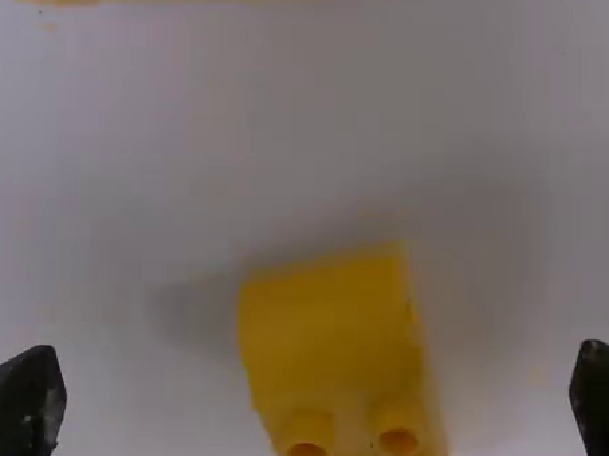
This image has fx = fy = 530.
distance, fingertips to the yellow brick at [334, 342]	1.1cm
